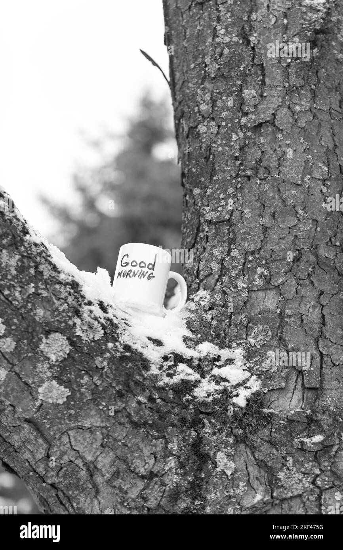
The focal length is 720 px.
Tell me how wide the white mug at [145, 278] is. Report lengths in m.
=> about 0.09 m
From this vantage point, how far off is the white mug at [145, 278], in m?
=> about 0.98 m
